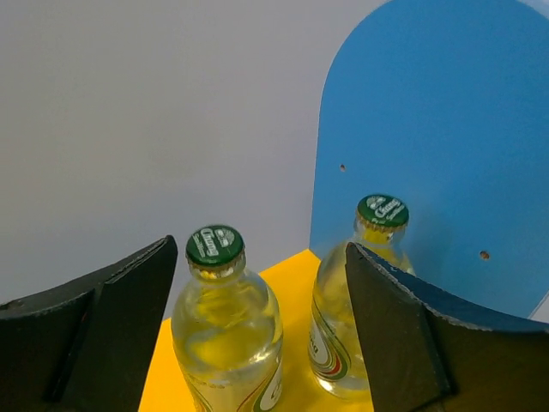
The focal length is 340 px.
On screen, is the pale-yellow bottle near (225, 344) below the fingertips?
Yes.
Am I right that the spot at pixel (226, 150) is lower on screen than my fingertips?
No.
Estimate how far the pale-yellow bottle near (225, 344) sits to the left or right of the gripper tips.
Left 18 mm.
